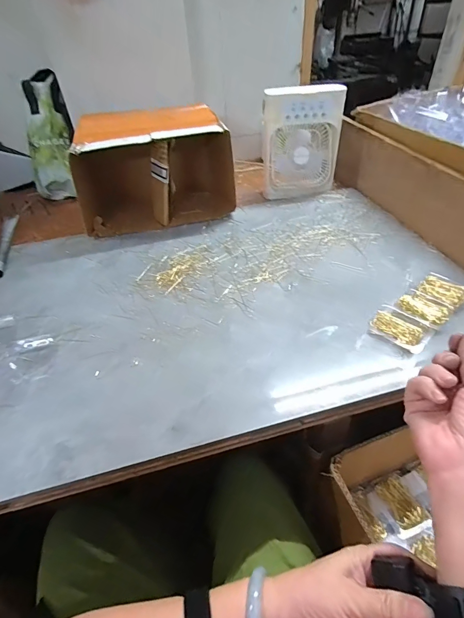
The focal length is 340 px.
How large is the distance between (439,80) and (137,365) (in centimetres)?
178.4

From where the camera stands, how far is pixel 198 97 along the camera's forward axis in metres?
1.09

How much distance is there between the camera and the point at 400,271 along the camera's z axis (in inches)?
25.92

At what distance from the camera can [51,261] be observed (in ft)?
2.53

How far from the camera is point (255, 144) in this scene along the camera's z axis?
1239 millimetres

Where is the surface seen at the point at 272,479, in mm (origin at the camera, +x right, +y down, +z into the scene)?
(69, 290, 580)

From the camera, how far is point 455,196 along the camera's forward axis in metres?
0.64

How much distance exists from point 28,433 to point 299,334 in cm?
40.6

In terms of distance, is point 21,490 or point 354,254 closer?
point 21,490

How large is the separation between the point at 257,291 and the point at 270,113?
499mm

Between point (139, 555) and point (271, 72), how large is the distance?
1.35 m

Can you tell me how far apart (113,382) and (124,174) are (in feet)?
1.75

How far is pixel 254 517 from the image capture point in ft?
1.79

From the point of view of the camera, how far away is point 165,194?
2.605 feet

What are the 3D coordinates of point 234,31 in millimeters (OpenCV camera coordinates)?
(7, -828, 1019)

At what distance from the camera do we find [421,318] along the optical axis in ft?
1.77

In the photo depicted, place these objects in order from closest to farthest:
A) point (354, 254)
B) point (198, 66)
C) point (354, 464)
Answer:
point (354, 464), point (354, 254), point (198, 66)

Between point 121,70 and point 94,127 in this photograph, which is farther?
point 121,70

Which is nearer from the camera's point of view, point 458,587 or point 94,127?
point 458,587

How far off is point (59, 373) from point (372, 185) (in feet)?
2.69

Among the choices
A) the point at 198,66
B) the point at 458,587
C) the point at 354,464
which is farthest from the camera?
the point at 198,66

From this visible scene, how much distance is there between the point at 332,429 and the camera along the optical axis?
47.6cm

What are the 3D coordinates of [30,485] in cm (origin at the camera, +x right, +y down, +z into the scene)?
(-23.3, 20.4, 39.6)
